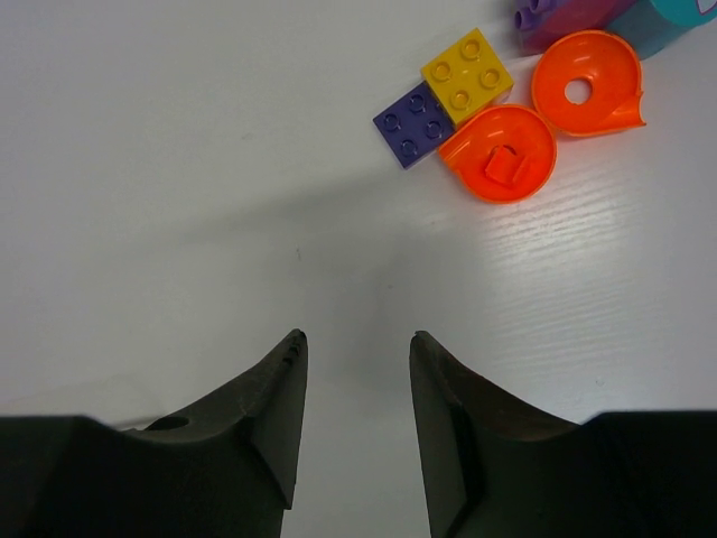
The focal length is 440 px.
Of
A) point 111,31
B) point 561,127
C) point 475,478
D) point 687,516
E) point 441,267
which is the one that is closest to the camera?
point 687,516

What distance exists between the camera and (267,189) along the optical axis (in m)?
0.26

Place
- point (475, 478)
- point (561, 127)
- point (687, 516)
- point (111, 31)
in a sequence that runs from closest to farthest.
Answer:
point (687, 516), point (475, 478), point (561, 127), point (111, 31)

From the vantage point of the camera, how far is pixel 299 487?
27.4 cm

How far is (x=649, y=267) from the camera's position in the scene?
22.0 centimetres

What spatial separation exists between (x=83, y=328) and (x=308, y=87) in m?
0.22

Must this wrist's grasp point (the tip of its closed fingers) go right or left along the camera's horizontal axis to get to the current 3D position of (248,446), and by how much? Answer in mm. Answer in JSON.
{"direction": "left", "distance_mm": 16}

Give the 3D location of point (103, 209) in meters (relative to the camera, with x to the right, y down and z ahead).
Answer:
(-0.166, -0.040, 0.279)

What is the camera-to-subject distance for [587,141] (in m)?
0.22

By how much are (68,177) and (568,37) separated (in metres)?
0.30

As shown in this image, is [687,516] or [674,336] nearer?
[687,516]

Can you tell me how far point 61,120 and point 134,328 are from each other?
0.14 metres

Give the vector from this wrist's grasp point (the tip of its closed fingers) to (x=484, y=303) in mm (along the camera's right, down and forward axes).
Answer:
(67, -6, 90)

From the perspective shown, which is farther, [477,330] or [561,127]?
[477,330]

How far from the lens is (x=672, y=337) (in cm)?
22.1

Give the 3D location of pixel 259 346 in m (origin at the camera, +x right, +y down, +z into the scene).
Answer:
(-0.064, 0.046, 0.268)

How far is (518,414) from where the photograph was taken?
0.08m

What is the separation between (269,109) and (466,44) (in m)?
0.11

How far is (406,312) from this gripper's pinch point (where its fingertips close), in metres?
0.10

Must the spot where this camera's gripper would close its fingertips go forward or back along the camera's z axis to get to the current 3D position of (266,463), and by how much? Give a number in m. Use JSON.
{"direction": "back", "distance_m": 0.066}

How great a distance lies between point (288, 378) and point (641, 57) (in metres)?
0.22

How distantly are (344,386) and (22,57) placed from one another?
29.1 centimetres

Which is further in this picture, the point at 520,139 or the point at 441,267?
the point at 441,267

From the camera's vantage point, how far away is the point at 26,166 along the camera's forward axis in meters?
0.29

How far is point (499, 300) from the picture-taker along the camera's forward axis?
9.32 inches

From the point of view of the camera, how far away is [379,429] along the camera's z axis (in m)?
0.26

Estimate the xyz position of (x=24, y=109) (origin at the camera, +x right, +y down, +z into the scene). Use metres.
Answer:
(-0.220, -0.105, 0.283)
